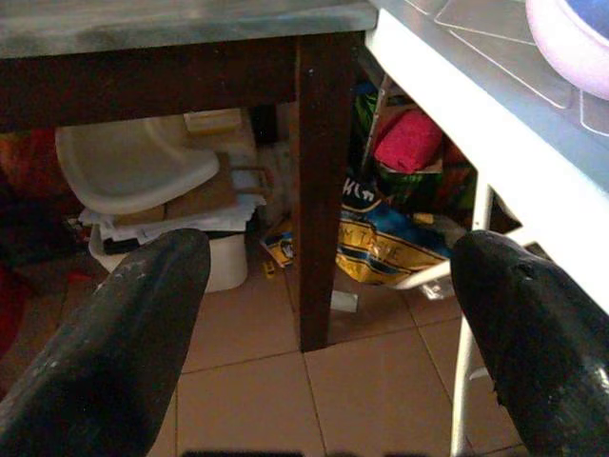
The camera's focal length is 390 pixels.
From the viewpoint of this photo, the surface at (x=490, y=183) is 23.1 cm away.
The surface at (x=206, y=72) is at a depth of 36.4 cm.
The camera is separated from the surface at (x=557, y=202) by 18.6 cm.
The surface at (x=550, y=230) and the surface at (x=557, y=202) sit about 1.6 cm from each other.
From where the picture was taken, the surface at (x=432, y=104) is about 28.0 cm away.
